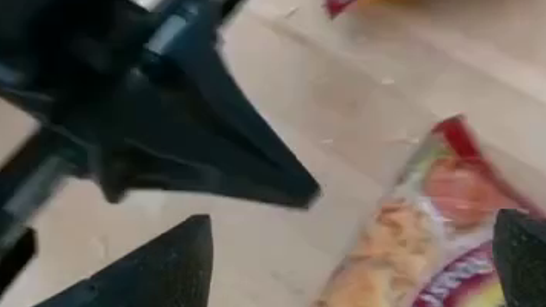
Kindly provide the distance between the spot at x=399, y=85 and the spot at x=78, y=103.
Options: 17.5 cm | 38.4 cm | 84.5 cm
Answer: 17.5 cm
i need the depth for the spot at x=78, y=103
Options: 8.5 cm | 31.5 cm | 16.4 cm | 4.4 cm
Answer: 16.4 cm
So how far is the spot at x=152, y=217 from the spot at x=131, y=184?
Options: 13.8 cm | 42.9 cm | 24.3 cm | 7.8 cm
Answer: 13.8 cm
